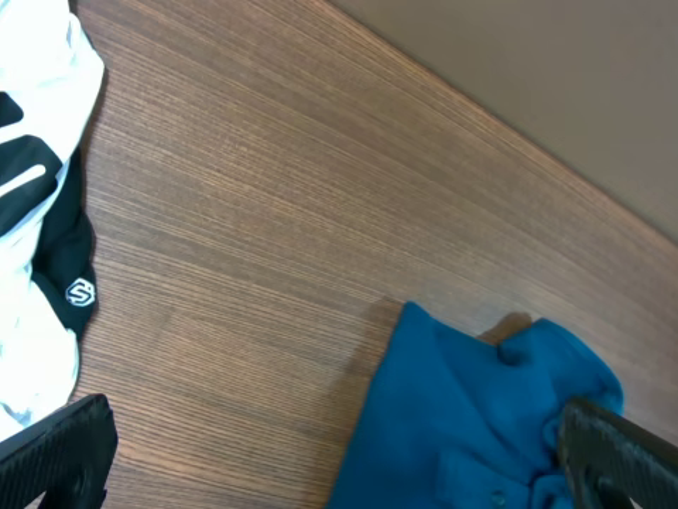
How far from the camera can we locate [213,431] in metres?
0.307

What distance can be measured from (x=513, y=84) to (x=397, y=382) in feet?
0.900

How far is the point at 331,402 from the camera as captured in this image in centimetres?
34.5

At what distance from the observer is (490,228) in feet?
1.417

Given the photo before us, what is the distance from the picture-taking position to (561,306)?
460 millimetres

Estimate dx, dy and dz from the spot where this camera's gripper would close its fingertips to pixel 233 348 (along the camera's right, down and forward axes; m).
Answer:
(-0.073, 0.031, 0.224)

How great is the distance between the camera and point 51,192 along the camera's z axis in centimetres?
26.9

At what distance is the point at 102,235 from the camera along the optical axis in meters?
0.293

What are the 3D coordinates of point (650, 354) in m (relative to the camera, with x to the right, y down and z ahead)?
(0.353, 0.113, 0.513)

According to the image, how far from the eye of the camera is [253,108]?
1.138 ft

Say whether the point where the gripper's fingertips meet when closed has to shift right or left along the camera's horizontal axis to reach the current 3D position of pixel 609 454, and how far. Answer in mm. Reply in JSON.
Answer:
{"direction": "right", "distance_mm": 47}

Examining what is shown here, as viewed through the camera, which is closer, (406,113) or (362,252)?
(362,252)

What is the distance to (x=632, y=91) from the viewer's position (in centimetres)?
36.0

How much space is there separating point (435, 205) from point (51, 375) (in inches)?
12.30

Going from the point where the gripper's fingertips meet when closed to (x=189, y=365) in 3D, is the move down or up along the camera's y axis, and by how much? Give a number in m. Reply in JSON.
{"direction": "down", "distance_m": 0.040}

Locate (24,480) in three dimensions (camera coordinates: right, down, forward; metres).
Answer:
(-0.048, 0.034, 0.069)

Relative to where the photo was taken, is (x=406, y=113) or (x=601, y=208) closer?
(x=406, y=113)

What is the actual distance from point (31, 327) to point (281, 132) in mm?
211

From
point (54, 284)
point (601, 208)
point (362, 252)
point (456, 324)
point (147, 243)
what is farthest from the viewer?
point (601, 208)

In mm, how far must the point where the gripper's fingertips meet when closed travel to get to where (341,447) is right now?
273

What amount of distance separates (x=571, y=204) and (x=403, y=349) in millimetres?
263

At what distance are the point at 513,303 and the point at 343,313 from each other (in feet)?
0.584

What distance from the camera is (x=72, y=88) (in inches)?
11.18

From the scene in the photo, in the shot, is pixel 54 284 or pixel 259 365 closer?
pixel 54 284

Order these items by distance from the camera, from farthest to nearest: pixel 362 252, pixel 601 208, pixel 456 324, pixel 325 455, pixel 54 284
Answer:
1. pixel 601 208
2. pixel 456 324
3. pixel 362 252
4. pixel 325 455
5. pixel 54 284

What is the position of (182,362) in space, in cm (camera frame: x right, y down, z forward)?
(-10.4, 7.2, 30.4)

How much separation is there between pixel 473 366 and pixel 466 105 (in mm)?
243
